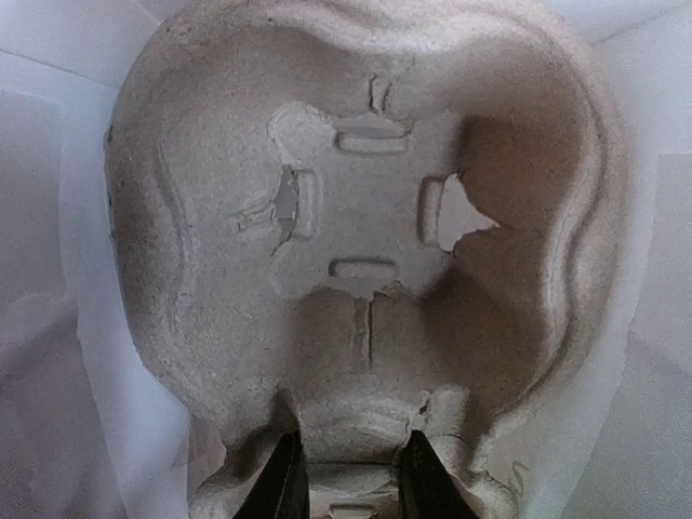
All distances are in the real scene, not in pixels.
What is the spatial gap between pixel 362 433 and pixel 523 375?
0.040 meters

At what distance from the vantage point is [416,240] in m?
0.107

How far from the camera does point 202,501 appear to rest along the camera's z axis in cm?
9.1

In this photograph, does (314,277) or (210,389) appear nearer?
(210,389)

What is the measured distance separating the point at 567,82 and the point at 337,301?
8.0cm

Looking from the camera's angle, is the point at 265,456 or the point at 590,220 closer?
the point at 590,220

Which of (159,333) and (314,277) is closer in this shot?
(159,333)

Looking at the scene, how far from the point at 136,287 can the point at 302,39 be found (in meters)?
0.058

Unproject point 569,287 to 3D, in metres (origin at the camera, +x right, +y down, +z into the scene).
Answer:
(0.046, 0.006, 0.070)

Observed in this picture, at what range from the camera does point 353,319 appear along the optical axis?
0.102 metres

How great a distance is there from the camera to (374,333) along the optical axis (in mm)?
99

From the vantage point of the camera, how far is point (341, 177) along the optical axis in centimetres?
10.0

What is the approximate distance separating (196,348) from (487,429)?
72 millimetres

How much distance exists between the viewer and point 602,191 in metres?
0.063

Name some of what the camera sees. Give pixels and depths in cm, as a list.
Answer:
- moulded pulp carrier (357, 216): 10.5 cm

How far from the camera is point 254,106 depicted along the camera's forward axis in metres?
0.077

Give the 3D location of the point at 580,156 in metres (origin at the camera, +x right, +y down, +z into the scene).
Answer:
(0.045, -0.020, 0.063)

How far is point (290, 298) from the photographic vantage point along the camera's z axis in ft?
0.356
